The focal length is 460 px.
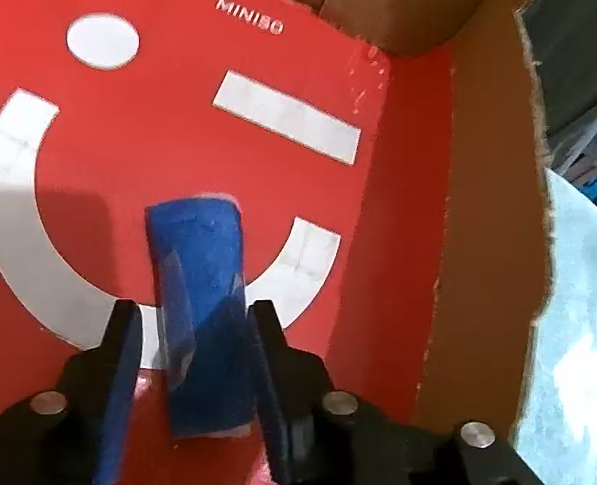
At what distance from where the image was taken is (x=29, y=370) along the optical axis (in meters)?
0.12

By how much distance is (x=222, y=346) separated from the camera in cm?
13.0

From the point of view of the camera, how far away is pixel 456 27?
0.672 ft

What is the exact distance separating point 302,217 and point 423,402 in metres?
0.08

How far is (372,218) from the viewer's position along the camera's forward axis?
0.18 meters

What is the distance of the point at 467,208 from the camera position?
6.08 inches

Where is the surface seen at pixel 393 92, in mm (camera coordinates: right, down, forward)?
(50, -73, 219)

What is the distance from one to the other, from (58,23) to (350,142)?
140 mm

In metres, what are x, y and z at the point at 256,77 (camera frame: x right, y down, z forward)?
(-0.017, -0.072, 0.193)

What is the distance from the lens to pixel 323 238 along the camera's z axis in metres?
0.18

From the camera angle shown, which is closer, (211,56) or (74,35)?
(74,35)

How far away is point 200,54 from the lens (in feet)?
0.61

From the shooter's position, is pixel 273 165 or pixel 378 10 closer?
pixel 273 165

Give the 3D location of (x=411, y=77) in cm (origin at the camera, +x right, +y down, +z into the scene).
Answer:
(6.1, -8.2, 22.1)

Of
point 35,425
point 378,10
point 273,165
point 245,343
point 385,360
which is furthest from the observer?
point 378,10

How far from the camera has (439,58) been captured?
0.699 ft

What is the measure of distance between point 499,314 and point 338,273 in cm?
7.0

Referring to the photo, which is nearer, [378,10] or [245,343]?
[245,343]

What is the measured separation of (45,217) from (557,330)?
24.8 cm

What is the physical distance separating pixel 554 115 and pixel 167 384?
26.41 inches

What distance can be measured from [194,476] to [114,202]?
3.76 inches

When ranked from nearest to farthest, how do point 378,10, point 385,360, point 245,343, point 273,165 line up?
point 245,343, point 385,360, point 273,165, point 378,10

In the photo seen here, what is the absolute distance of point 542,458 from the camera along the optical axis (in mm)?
188
